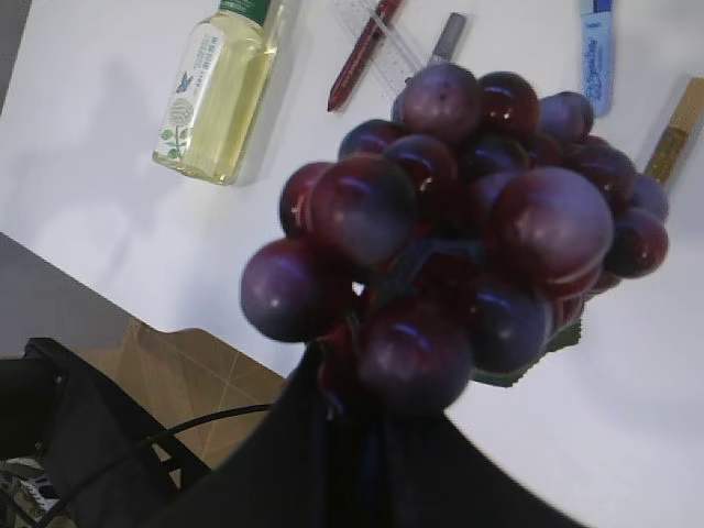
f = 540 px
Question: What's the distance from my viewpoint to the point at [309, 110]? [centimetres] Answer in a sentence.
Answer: The camera sees the point at [309, 110] at a depth of 48.0 centimetres.

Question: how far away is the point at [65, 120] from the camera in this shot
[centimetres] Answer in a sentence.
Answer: The estimated depth of the point at [65, 120] from the camera is 66.3 centimetres.

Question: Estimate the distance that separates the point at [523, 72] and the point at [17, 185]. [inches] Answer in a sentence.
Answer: The point at [523, 72] and the point at [17, 185] are 25.3 inches apart.

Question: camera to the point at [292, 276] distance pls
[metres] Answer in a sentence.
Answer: The point at [292, 276] lies at roughly 0.088 metres from the camera.

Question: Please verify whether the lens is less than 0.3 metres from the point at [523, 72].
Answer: no

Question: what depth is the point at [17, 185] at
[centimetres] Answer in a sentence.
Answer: From where the picture was taken, the point at [17, 185] is about 70.5 centimetres away.

